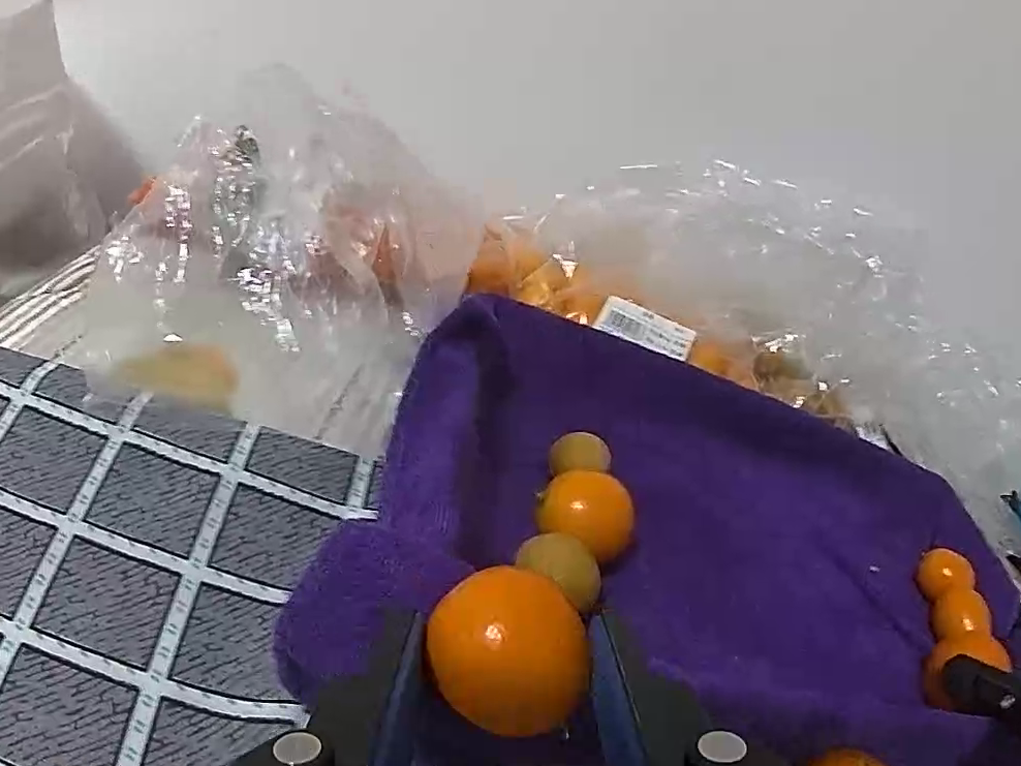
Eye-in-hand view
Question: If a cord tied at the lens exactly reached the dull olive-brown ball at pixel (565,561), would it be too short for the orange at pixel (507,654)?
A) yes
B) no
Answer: B

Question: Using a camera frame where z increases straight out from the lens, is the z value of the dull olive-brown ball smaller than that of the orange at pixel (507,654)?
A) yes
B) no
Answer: B

